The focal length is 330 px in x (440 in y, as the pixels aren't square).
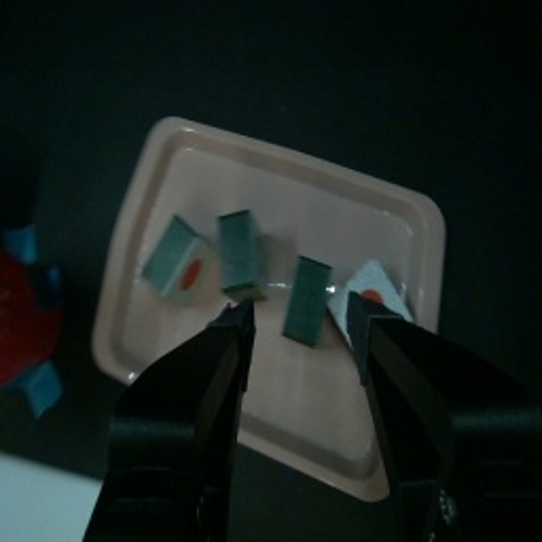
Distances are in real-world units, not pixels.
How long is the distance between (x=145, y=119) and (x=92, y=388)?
0.18m

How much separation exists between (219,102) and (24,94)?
20.5cm

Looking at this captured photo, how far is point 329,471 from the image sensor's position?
226 mm

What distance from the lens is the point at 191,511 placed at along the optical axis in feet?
0.23

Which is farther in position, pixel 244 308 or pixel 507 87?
pixel 507 87

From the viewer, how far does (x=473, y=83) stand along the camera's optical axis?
276 mm

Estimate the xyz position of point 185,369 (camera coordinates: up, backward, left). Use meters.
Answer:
(-0.020, -0.089, 0.024)

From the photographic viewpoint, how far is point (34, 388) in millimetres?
275

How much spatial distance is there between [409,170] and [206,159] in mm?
172

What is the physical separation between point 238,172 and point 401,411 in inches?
8.35

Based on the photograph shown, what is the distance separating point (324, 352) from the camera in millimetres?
250

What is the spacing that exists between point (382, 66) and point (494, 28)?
9.8cm

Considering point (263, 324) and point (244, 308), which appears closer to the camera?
point (244, 308)

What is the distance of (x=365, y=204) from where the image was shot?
10.36 inches

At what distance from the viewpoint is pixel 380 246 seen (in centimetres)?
25.9

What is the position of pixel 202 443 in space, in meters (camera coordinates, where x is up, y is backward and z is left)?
(-0.031, -0.079, 0.017)

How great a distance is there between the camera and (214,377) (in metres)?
0.09

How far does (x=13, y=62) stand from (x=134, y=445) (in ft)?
1.35

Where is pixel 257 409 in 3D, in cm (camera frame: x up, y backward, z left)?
(-7.8, -24.9, 1.2)

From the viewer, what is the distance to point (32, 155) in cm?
31.6

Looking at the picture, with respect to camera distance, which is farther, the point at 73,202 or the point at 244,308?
the point at 73,202
